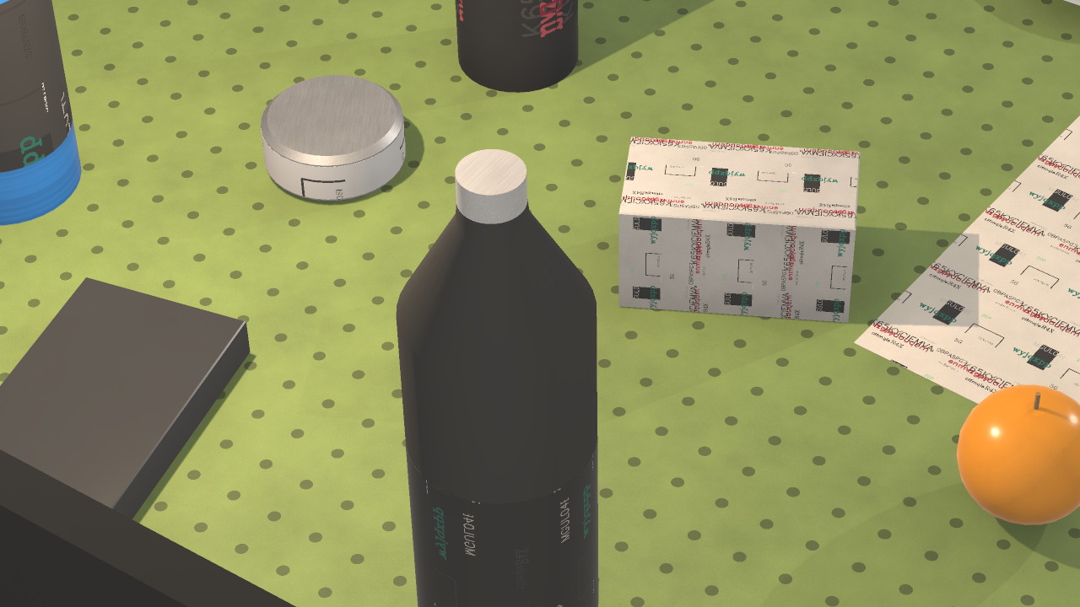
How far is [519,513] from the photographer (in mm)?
1191

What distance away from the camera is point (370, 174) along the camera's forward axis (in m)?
1.569

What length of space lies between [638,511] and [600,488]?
26 mm

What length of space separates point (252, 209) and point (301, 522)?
0.838 ft

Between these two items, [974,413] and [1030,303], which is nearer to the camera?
[974,413]

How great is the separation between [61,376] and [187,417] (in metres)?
0.074

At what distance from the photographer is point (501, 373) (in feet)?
3.714

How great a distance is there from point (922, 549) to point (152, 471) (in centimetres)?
40.4

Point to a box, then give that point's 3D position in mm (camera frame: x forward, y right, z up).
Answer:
(738, 229), at (1456, 109, 40)

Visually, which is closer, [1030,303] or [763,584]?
[763,584]

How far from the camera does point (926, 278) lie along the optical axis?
59.79 inches

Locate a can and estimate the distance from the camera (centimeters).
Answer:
(333, 137), 156.7 centimeters

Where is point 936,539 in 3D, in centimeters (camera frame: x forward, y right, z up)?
(137.2, 20.4, -12.2)

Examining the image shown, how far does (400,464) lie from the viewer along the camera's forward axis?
141.9 centimetres

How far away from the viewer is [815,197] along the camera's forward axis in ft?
4.805

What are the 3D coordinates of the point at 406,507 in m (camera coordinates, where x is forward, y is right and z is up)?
(1.396, -0.070, -0.107)

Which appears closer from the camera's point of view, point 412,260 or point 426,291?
point 426,291

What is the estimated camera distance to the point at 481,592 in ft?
4.028

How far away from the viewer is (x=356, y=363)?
4.844ft
